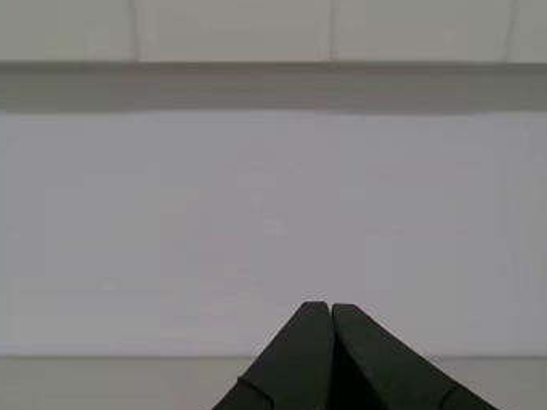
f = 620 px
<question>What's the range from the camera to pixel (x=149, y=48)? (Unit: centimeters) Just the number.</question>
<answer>44.2</answer>
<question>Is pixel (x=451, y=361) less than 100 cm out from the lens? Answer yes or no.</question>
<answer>yes</answer>
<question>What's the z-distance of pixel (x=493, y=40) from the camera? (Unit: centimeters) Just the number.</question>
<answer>44.0</answer>
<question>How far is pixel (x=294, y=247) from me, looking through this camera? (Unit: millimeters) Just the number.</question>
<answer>544</answer>
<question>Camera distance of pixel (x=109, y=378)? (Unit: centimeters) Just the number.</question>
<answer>58.3</answer>
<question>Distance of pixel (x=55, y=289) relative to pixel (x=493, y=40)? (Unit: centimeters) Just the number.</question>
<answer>41.9</answer>
